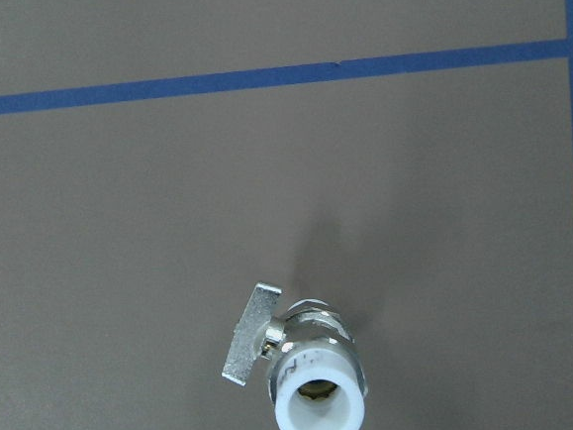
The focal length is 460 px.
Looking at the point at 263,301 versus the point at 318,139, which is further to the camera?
the point at 318,139

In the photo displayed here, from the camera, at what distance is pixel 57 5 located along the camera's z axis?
25.2cm

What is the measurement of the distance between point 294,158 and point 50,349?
0.18 m

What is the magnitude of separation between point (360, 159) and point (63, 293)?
7.39 inches

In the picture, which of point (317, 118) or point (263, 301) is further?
point (317, 118)

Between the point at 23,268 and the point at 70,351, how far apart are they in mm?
55

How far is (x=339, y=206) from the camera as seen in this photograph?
0.864 ft

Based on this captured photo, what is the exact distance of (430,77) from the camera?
0.841 feet

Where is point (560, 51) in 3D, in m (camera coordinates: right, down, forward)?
(0.155, -0.092, 0.255)

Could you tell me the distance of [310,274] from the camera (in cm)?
26.7

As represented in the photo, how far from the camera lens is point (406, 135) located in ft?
0.85

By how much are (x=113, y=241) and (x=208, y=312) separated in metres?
0.07

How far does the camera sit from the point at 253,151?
26.0cm

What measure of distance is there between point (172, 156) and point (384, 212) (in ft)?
0.41

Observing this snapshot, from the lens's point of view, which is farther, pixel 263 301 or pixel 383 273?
pixel 383 273

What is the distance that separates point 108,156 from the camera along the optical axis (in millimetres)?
260

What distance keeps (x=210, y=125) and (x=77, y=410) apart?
0.19m

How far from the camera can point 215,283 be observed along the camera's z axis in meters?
0.27

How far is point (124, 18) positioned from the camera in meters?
0.25

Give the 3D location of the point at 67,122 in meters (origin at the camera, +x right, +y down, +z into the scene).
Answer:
(-0.122, -0.052, 0.258)

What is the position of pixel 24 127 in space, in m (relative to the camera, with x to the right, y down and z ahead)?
(-0.147, -0.049, 0.258)
